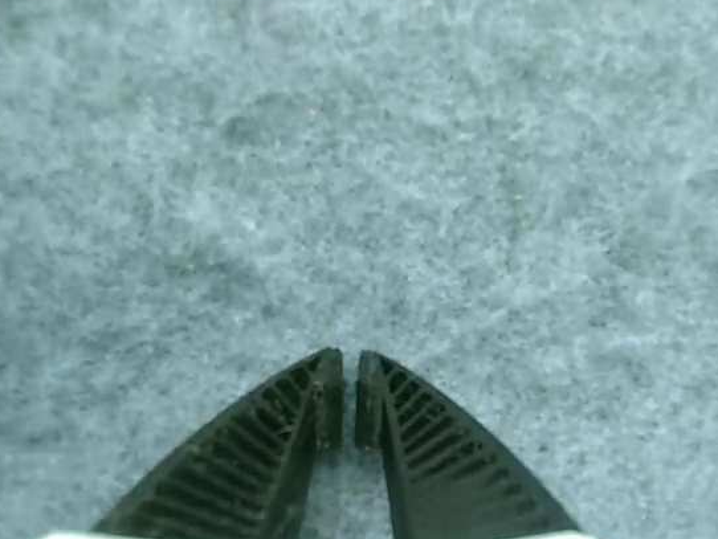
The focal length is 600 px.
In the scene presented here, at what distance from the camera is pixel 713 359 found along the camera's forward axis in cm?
12.4

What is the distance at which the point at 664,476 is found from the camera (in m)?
0.12

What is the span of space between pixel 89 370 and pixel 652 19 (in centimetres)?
13.4

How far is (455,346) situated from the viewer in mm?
121

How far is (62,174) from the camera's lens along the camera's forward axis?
11.6 cm

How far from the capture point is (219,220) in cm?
11.7

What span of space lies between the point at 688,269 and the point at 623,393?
30mm

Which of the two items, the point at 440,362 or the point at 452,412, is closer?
the point at 452,412

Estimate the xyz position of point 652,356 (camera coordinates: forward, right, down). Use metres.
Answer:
(0.123, 0.061, 0.018)

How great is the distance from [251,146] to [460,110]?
43mm

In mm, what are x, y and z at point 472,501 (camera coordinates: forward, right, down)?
(84, 16, 32)

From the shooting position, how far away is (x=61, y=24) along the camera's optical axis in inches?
4.57

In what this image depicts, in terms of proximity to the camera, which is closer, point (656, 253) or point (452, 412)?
point (452, 412)

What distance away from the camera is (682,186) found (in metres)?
0.12

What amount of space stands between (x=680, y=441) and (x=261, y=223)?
98mm

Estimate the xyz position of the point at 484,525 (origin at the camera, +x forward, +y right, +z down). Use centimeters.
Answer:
(8.0, 1.7, 3.4)

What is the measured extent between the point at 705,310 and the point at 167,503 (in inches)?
4.31

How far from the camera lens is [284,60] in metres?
0.12

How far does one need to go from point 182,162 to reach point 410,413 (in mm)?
64

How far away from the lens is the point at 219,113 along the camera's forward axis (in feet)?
0.38

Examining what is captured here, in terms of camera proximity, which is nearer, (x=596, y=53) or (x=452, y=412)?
(x=452, y=412)
